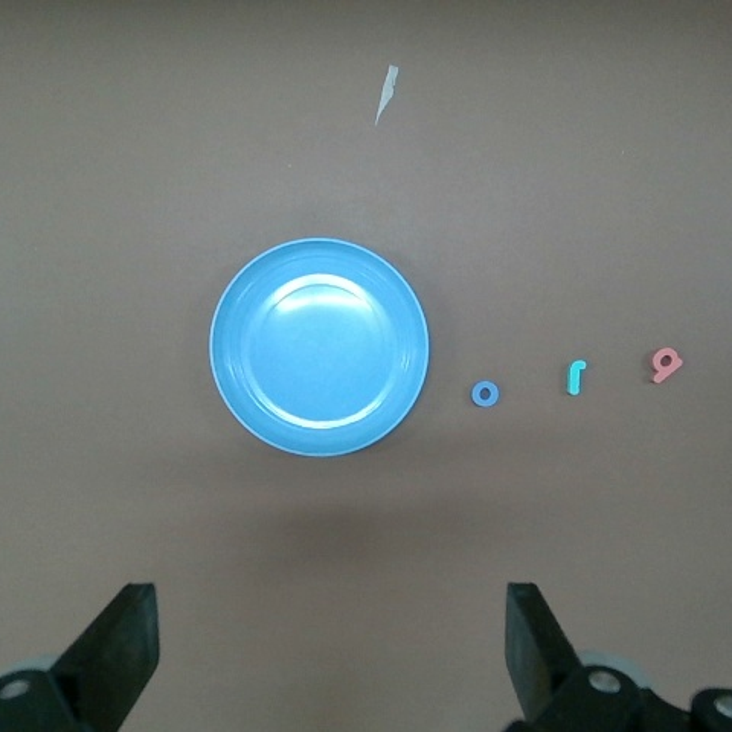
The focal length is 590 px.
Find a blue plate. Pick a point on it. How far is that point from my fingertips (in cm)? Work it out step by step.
Where the fingertips would meet: at (333, 596), depth ≈ 16.4 cm
Blue plate: at (319, 348), depth ≈ 55.3 cm
Ahead = object depth - fingertip depth = 55.3 - 16.4 = 38.9 cm
Right of the fingertips ≈ -3.7 cm
Down from the fingertips ≈ -8.5 cm
Total distance = sqrt(ahead^2 + right^2 + down^2) = sqrt(38.9^2 + (-3.7)^2 + (-8.5)^2) = 40.0 cm
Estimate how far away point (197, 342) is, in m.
0.55
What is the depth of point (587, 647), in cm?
58.5
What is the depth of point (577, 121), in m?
0.54
